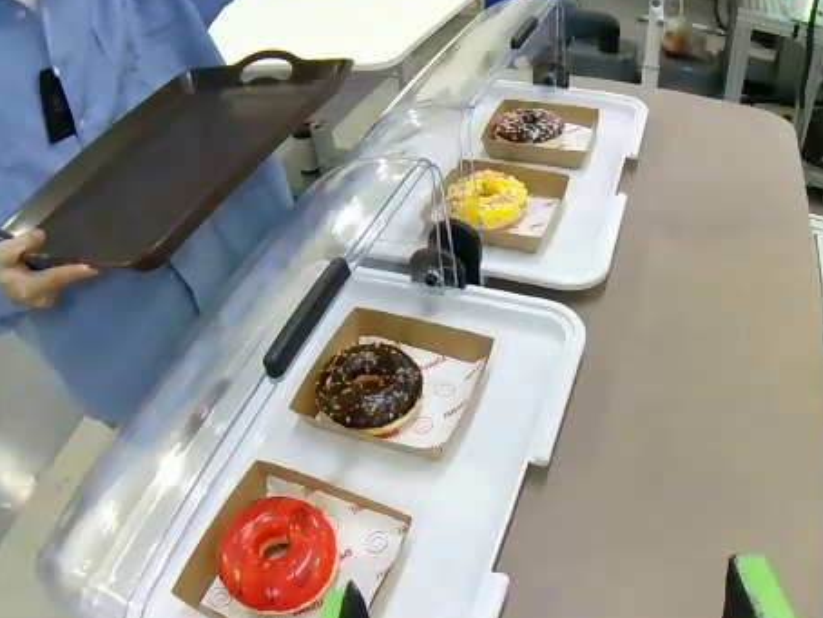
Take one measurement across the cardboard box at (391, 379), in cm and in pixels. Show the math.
Physical size ≈ 14.5 cm
Opposite edges: (315, 360), (473, 400)
Size in pixels = √((473 - 315)² + (400 - 360)²) = 163 px
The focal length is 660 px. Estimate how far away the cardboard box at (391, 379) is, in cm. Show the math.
Depth = focal length × physical size / size in pixels = 660 × 14.5 / 163 = 58.7 cm
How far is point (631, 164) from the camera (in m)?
0.821
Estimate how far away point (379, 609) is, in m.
0.449
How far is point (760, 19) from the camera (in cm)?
186.1
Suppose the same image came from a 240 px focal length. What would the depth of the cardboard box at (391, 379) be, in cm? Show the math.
Depth = focal length × physical size / size in pixels = 240 × 14.5 / 163 = 21.3 cm
